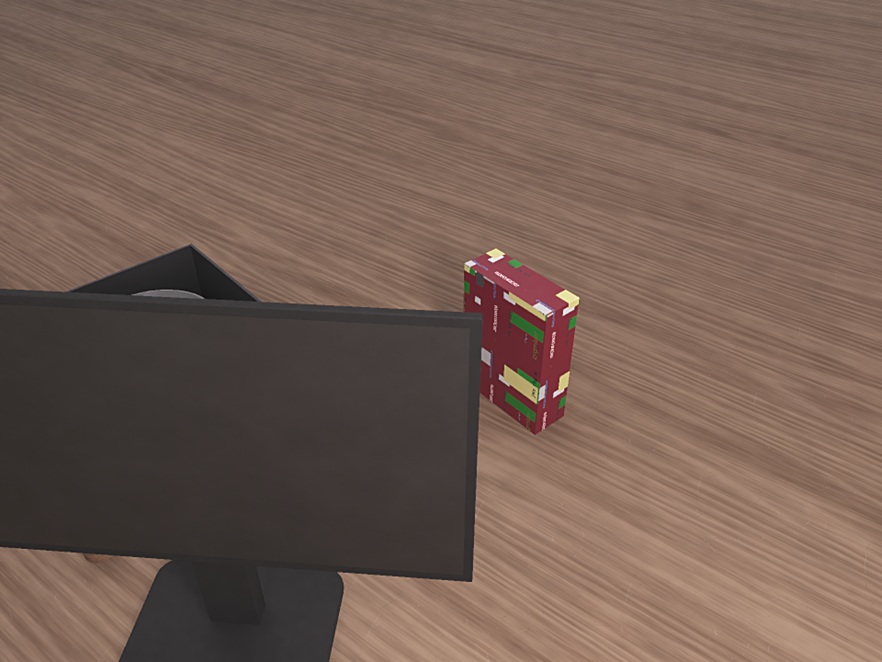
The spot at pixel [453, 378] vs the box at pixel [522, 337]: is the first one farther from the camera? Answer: No
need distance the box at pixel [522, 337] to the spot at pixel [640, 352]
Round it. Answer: About 0.30 m
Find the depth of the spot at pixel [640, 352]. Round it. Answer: About 1.24 m
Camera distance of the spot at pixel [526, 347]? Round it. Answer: About 1.03 m
